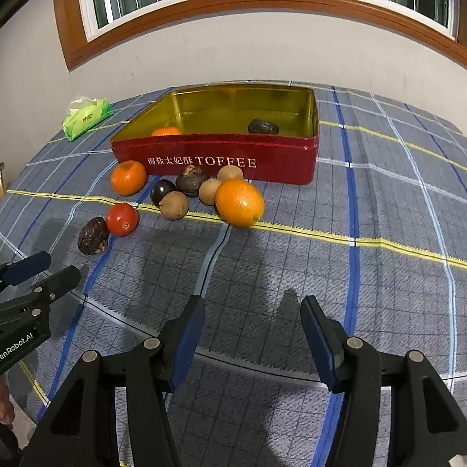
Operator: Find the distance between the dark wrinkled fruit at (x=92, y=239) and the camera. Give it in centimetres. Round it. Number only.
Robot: 16
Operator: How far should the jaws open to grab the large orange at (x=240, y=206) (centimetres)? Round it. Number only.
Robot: 4
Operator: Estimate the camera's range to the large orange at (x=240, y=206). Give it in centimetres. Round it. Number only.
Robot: 16
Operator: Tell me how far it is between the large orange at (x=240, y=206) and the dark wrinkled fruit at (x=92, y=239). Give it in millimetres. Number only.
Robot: 135
